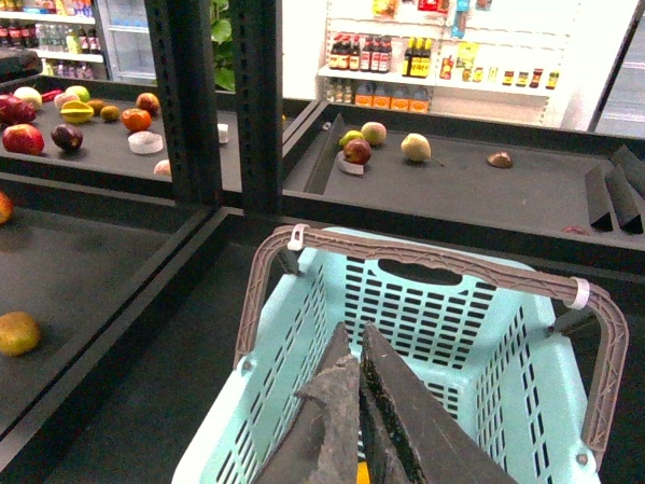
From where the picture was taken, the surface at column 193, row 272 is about 748 millimetres away.
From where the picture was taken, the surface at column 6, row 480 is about 418 millimetres away.
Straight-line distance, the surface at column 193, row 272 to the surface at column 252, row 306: 421 millimetres.
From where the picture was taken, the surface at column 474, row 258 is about 326 millimetres away.
